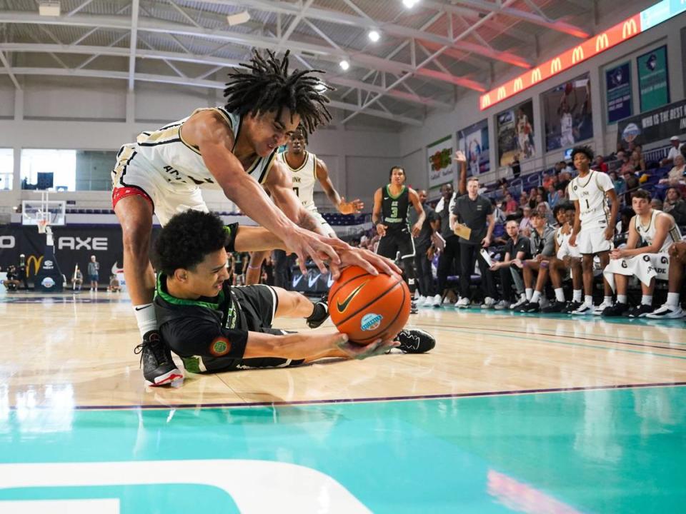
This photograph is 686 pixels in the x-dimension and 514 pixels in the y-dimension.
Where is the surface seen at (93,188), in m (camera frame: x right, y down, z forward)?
(-10.86, -3.01, 25.97)

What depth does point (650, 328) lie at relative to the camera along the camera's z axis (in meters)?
5.02

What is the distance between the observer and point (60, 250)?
23531 mm

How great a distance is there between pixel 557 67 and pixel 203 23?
39.6 feet

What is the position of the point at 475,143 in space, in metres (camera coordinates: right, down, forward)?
(4.96, -4.24, 22.30)

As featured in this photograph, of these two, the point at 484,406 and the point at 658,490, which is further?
the point at 484,406

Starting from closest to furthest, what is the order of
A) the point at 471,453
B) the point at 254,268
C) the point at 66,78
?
the point at 471,453, the point at 254,268, the point at 66,78

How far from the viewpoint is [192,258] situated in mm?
2322

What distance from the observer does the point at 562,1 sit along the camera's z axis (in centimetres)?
1706

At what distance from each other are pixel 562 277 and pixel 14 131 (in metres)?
24.4

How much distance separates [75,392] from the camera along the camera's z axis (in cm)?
228

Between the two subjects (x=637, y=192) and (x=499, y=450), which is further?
(x=637, y=192)

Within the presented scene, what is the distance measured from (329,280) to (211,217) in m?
11.4

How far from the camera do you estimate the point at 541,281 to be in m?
8.09

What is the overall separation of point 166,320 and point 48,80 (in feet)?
88.2

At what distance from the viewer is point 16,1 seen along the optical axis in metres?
19.7

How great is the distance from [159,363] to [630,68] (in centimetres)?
1658

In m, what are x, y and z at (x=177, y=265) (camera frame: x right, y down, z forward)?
(-0.66, 0.03, 2.37)

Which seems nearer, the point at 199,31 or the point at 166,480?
the point at 166,480

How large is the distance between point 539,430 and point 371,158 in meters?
27.4

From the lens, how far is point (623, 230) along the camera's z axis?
809 centimetres

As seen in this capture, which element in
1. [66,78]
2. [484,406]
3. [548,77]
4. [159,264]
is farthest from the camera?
[66,78]

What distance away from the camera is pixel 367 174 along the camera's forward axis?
93.4 ft
